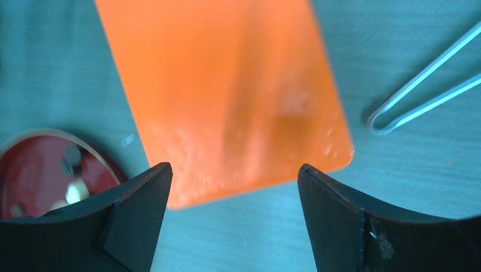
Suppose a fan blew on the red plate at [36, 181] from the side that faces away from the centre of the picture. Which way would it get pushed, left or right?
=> right
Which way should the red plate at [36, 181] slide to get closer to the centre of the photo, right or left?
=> right
